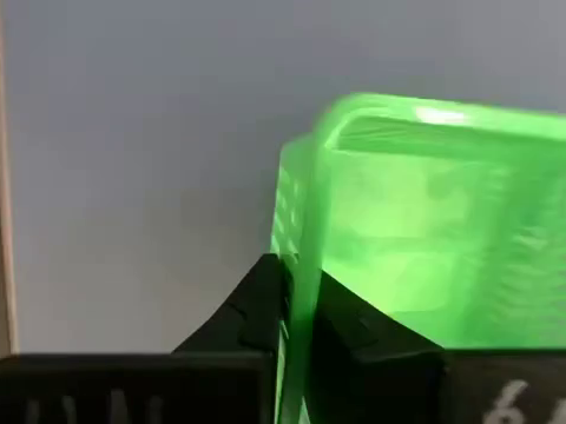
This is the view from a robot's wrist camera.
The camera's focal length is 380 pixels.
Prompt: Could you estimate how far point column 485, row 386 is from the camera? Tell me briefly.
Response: Estimated at 4.3 cm.

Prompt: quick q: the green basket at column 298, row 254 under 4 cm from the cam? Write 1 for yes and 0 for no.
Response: 0

